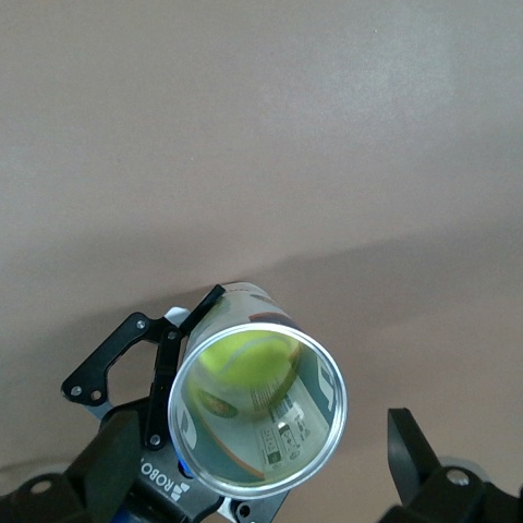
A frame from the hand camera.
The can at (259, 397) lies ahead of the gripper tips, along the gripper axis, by 9.2 centimetres.
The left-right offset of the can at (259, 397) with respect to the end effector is 0.8 centimetres left.
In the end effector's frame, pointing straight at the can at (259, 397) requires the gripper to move down.
